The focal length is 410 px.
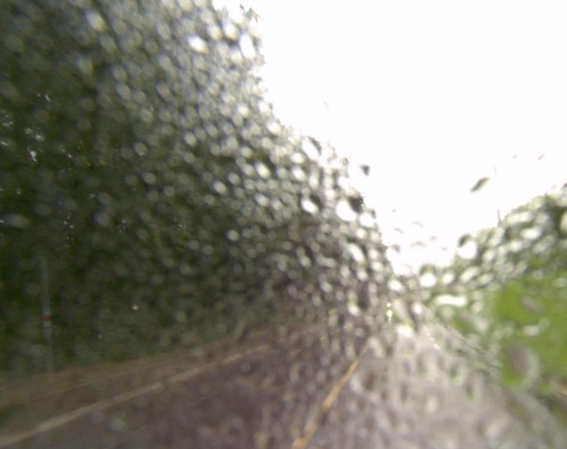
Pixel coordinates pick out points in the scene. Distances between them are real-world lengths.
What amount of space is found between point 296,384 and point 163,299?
689 centimetres

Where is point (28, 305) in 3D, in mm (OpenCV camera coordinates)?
(-5567, 1941, 10354)

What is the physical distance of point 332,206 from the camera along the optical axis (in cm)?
2752

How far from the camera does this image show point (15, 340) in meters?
9.86

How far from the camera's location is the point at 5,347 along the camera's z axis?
9.50 metres

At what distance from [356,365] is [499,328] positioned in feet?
16.0

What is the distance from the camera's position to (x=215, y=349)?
14427 millimetres

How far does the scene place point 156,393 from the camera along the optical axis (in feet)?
26.3

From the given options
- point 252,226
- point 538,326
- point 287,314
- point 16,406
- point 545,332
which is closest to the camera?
point 16,406

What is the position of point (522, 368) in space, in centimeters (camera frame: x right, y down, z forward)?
(482, 284, 715)

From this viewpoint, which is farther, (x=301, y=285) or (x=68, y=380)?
(x=301, y=285)

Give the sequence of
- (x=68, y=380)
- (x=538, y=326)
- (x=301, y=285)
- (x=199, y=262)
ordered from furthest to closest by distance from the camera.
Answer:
1. (x=301, y=285)
2. (x=199, y=262)
3. (x=68, y=380)
4. (x=538, y=326)

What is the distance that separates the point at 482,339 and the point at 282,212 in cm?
792

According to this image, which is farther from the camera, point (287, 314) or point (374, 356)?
point (287, 314)

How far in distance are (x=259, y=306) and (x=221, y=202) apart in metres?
10.4

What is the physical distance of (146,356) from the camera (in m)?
12.6

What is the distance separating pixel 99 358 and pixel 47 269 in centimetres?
278

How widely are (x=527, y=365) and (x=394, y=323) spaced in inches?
610

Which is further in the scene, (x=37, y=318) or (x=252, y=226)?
(x=252, y=226)

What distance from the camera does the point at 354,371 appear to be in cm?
856

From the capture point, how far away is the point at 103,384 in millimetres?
8993

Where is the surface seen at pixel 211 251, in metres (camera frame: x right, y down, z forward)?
(-1.99, 0.90, 12.94)

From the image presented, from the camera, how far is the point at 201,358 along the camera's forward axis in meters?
12.3
